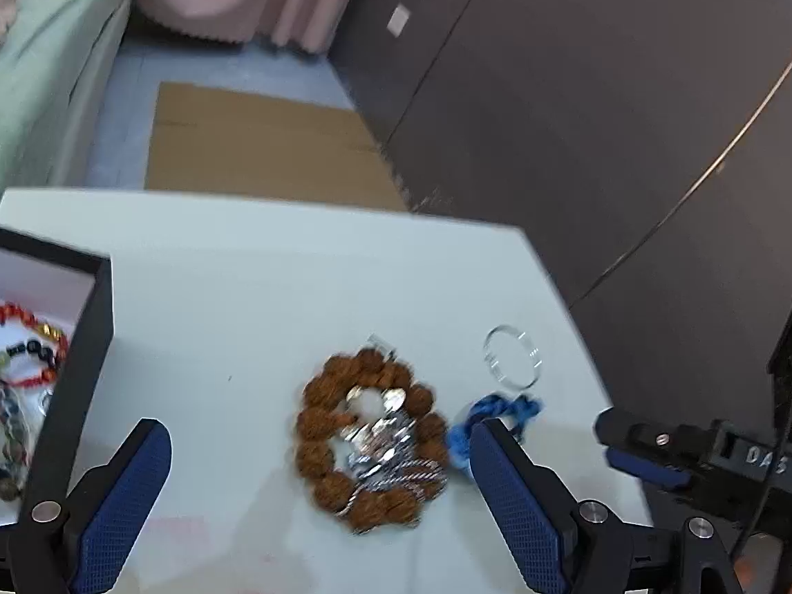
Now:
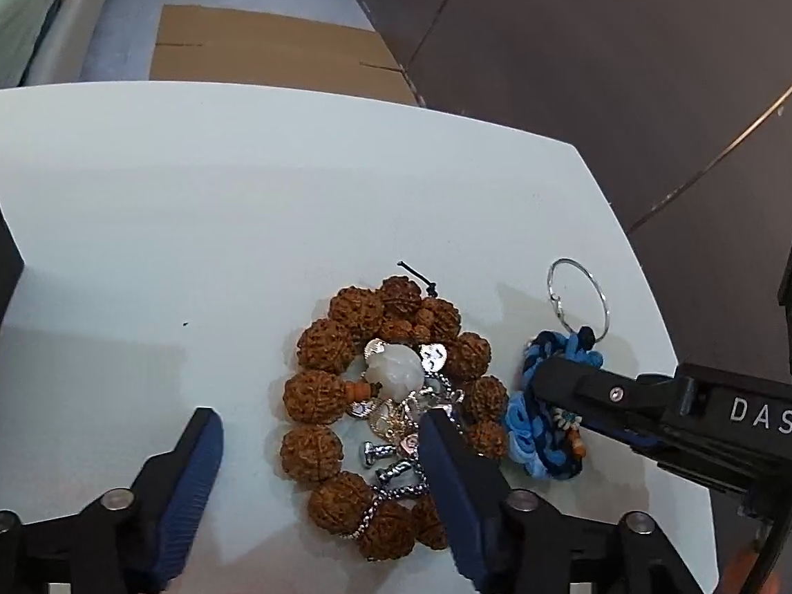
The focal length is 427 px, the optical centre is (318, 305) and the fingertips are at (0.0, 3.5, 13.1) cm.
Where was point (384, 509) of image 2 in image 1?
[363, 493]
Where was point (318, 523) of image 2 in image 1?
[320, 503]
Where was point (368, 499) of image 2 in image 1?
[351, 487]
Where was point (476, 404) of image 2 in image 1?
[425, 429]
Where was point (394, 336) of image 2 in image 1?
[367, 385]
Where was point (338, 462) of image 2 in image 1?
[332, 465]
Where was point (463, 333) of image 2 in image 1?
[415, 383]
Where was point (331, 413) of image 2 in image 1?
[327, 433]
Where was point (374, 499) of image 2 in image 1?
[356, 488]
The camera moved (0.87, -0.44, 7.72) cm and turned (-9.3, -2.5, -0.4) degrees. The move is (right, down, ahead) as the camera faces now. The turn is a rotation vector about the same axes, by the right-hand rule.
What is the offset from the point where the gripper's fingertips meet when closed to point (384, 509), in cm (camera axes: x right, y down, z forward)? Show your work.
Match in image 1: (363, 493)
Lens distortion: large, but it mostly cancels out here
Corrected for the turn = (363, 493) rotated by (9.3, 2.5, 0.4) degrees = (378, 416)
Shift in y = 416 - 509 = -93 px
Pixels from centre = 416 - 305 = 111 px
Depth = (focal length × move down - pixels from centre × move ahead) / shift = (427 × (-0.44) - 111 × 7.72) / (-93) = (-187.88 - 856.92) / (-93) = -1044.8 / (-93) = 11.2 cm
Right of the camera ≈ 1.9 cm
Down from the camera ≈ 5.9 cm
Offset = (right, down, depth) - fingertips = (1.9, 5.9, 11.2) - (0.0, 3.5, 13.1) = (1.9, 2.4, -1.9) cm
Is that point where the fingertips would close? no
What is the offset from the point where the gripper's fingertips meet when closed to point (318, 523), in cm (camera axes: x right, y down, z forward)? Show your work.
Match in image 1: (320, 503)
Lens distortion: large, but it mostly cancels out here
Corrected for the turn = (320, 503) rotated by (9.3, 2.5, 0.4) degrees = (337, 424)
Shift in y = 424 - 523 = -99 px
Pixels from centre = 424 - 305 = 119 px
Depth = (focal length × move down - pixels from centre × move ahead) / shift = (427 × (-0.44) - 119 × 7.72) / (-99) = (-187.88 - 918.68) / (-99) = -1106.56 / (-99) = 11.2 cm
Right of the camera ≈ 0.0 cm
Down from the camera ≈ 6.3 cm
Offset = (right, down, depth) - fingertips = (0.0, 6.3, 11.2) - (0.0, 3.5, 13.1) = (0.0, 2.8, -1.9) cm
Is that point where the fingertips would close? no
